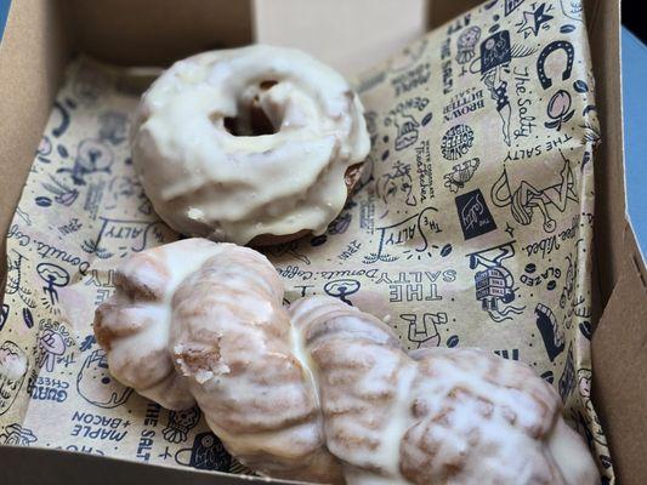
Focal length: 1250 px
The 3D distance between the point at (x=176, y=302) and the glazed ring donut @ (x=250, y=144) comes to 0.089 m.
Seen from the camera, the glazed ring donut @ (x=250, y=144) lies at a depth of 0.521 m.
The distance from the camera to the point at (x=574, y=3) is 0.514 m.
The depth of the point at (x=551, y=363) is 0.485 m.
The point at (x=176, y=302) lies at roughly 0.463 m from the camera.
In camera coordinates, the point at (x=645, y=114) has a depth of 0.482 m.
